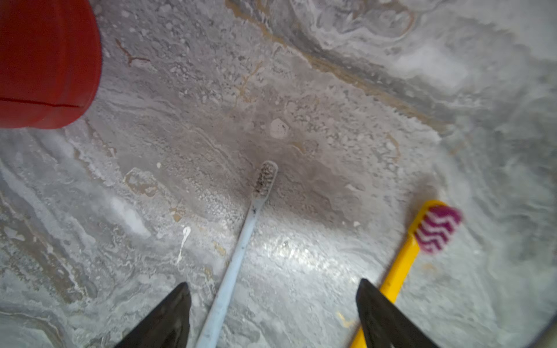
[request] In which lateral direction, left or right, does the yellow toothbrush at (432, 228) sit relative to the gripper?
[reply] Right.
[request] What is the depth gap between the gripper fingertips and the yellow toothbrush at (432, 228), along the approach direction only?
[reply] 1.4 cm.
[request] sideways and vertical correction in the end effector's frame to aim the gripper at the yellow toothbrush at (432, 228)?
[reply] Right: 8.0 cm / up: 2.2 cm.
